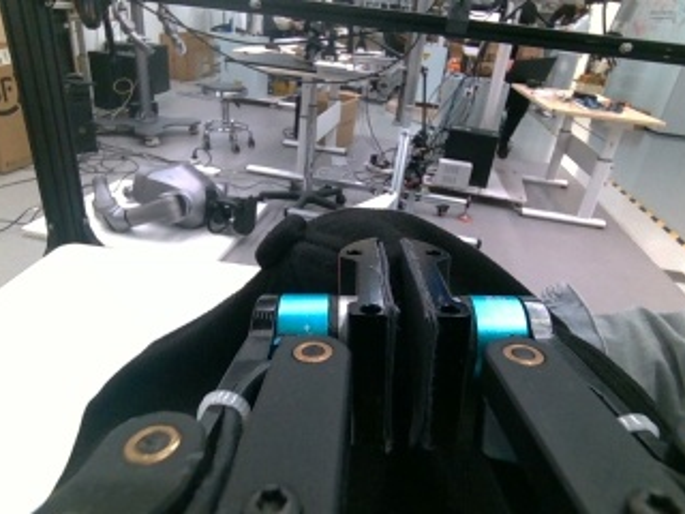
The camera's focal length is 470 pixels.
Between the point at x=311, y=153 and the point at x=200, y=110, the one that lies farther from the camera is the point at x=200, y=110.
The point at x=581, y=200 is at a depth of 10.6 feet.
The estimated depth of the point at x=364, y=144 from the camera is 13.1 feet.
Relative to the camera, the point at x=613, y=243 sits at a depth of 9.0 feet.
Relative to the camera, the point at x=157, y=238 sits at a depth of 6.8 feet.
